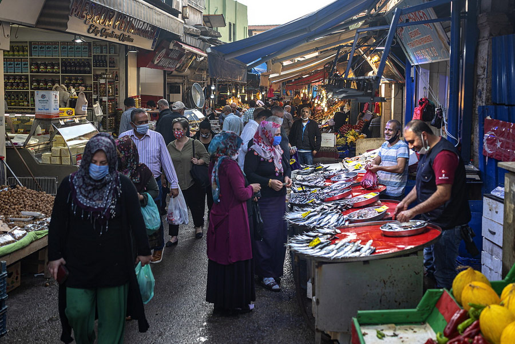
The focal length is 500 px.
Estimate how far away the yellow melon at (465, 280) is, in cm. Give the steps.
Edge pixels: (454, 297), (485, 276)
Actual span: about 23.5 cm
Span in the image = sqrt((485 - 454)^2 + (297 - 276)^2) = 37 px
Distance from the camera = focal length * actual span / span in the image = 500 * 23.5 / 37 = 317.6 cm
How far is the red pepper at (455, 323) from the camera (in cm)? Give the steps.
Edge pixels: (464, 309), (447, 337)
Actual span: about 18.5 cm
Span in the image = sqrt((464 - 447)^2 + (337 - 309)^2) = 33 px
Distance from the camera = focal length * actual span / span in the image = 500 * 18.5 / 33 = 280.3 cm
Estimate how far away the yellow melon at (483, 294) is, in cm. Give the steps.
Edge pixels: (461, 296), (499, 297)
Actual span: about 22.2 cm
Span in the image = sqrt((499 - 461)^2 + (297 - 296)^2) = 38 px
Distance from the camera = focal length * actual span / span in the image = 500 * 22.2 / 38 = 292.1 cm
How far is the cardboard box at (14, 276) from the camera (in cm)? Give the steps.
Edge pixels: (13, 263), (13, 290)
Actual span: about 29.6 cm
Span in the image = 290 - 263 = 27 px
Distance from the camera = focal length * actual span / span in the image = 500 * 29.6 / 27 = 548.1 cm
